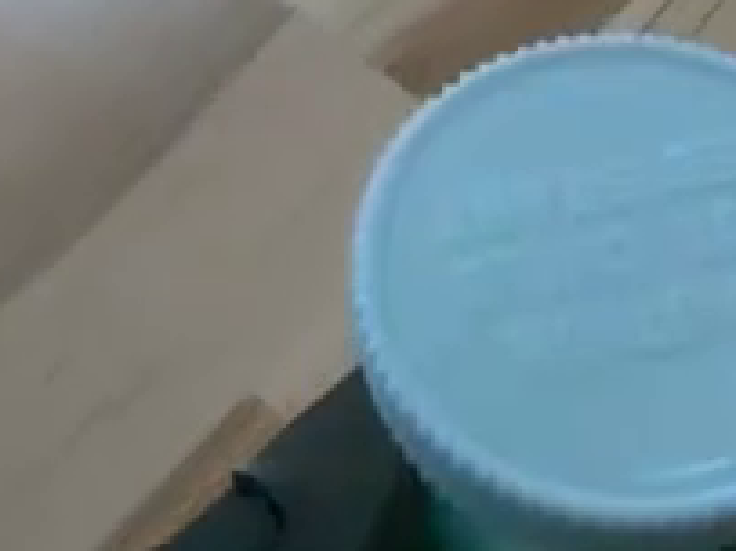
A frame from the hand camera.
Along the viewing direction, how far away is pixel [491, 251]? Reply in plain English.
In camera coordinates, pixel [491, 251] has a depth of 6.0 centimetres.
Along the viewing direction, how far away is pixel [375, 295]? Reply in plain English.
In camera coordinates, pixel [375, 295] has a depth of 6.1 centimetres.
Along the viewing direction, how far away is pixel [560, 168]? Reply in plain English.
In camera coordinates, pixel [560, 168] has a depth of 6.2 centimetres.
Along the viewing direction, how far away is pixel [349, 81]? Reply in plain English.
In camera coordinates, pixel [349, 81] has a depth of 14.4 centimetres.
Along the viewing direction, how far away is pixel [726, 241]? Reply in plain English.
In camera coordinates, pixel [726, 241] has a depth of 5.9 centimetres.
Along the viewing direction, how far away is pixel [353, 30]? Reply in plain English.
In camera coordinates, pixel [353, 30] has a depth of 14.8 centimetres.
